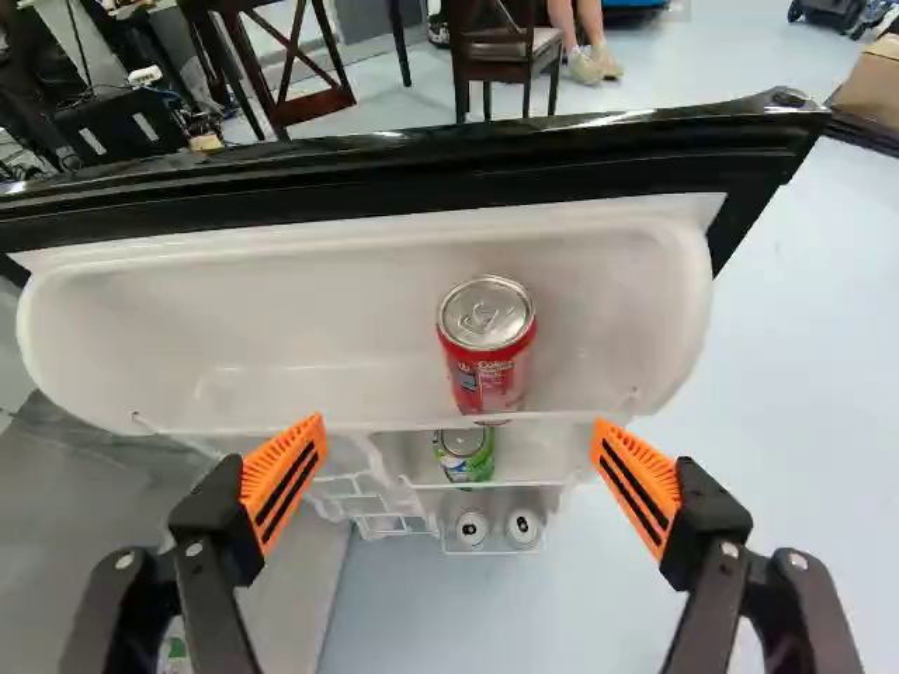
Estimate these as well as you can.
**Question:** Were both items moved onto the same ray from the camera without changing their distances, which would be the occluder, the green can near [464, 450] or the red can near [485, 316]?
**Answer:** the red can

**Question:** If the camera were focused on the red can near [485, 316], would switching to the green can near [464, 450] mean focusing nearer?
**Answer:** no

